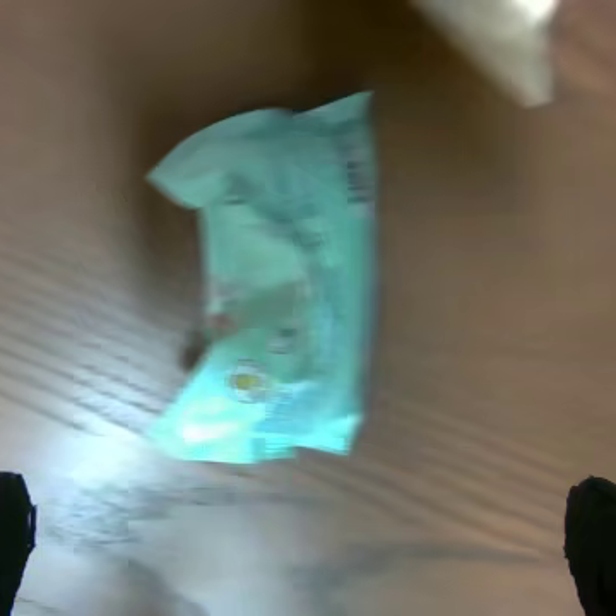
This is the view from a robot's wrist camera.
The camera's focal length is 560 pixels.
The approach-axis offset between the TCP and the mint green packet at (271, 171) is 9.4 cm.
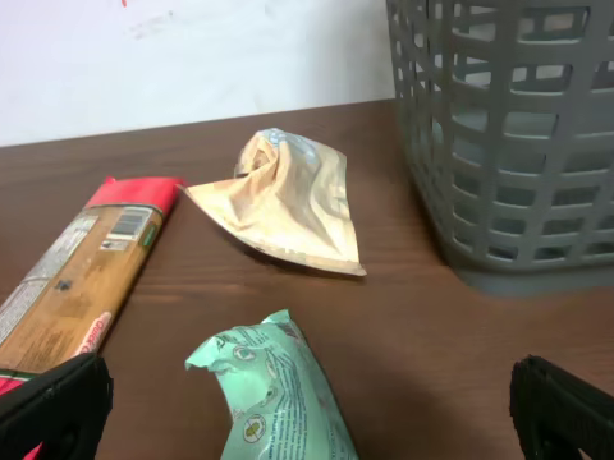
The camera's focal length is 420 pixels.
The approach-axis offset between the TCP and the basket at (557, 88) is 13.2 cm.
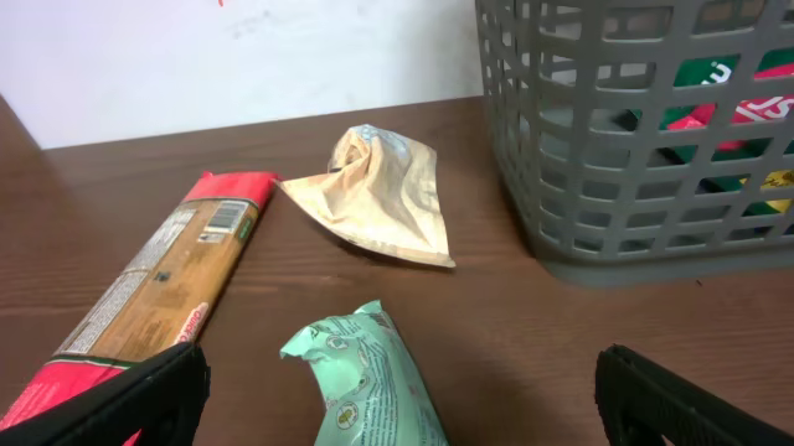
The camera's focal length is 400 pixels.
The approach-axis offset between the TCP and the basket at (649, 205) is 14.7 cm.
